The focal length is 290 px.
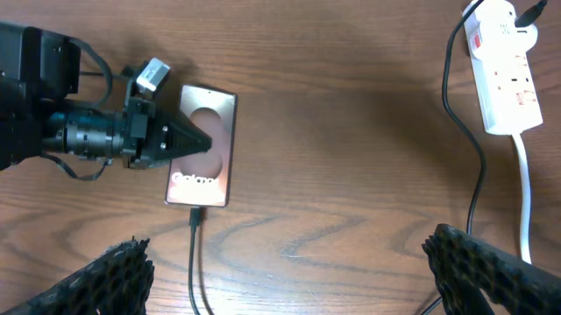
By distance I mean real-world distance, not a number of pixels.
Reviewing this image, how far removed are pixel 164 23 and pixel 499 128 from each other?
52.1 cm

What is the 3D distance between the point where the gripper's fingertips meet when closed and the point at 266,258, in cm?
28.2

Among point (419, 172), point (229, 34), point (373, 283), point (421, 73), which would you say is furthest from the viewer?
point (229, 34)

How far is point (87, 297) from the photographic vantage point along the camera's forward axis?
7.0 centimetres

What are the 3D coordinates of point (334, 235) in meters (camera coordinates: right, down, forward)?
(0.072, 0.102, 0.364)

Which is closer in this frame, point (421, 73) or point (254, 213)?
point (254, 213)

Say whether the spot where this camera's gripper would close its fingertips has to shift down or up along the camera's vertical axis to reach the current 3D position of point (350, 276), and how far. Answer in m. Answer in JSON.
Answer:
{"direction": "down", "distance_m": 0.115}

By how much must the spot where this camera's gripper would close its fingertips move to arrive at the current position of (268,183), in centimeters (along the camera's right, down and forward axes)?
(-1.2, 0.2, 29.1)

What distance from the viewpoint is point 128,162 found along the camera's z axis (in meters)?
0.33

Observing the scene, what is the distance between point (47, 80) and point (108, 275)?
0.28 metres

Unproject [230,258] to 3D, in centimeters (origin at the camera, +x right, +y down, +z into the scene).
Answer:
(-6.1, 13.1, 36.2)

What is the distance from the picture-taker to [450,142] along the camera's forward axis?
0.39 m

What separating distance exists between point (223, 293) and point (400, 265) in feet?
0.73

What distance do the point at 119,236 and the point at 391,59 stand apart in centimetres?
46.0

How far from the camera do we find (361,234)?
362 millimetres

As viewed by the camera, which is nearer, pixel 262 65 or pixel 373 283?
pixel 373 283

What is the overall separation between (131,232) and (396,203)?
0.35m

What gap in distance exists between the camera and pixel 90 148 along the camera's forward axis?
302 mm

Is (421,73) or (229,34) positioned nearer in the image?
(421,73)

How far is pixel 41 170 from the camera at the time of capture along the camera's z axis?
40.3 cm

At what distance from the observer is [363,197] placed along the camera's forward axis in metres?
0.38

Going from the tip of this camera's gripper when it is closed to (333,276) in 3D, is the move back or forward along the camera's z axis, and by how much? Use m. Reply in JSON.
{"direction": "forward", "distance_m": 0.256}

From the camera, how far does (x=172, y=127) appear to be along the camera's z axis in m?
0.34

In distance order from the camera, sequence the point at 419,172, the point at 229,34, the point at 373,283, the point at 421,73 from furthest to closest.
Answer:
1. the point at 229,34
2. the point at 421,73
3. the point at 419,172
4. the point at 373,283

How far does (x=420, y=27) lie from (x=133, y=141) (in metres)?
0.44

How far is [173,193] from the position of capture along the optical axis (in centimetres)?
37.9

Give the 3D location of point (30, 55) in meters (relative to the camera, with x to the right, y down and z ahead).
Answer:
(-0.228, -0.093, 0.259)
